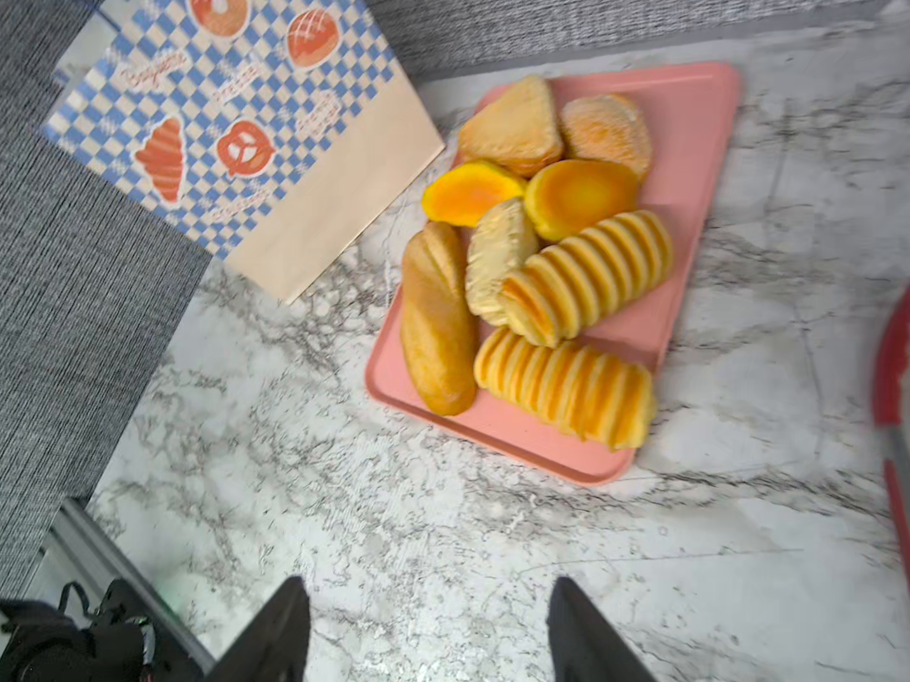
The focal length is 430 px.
Operator: Along the tool's pointing axis, how far past the tip is the ridged striped roll at [585, 276], in centimetres? Leave out the unit.
Robot: 24.4
Operator: Does reaching the ridged striped roll at [585, 276] mean moving the hand left or right?
Robot: right
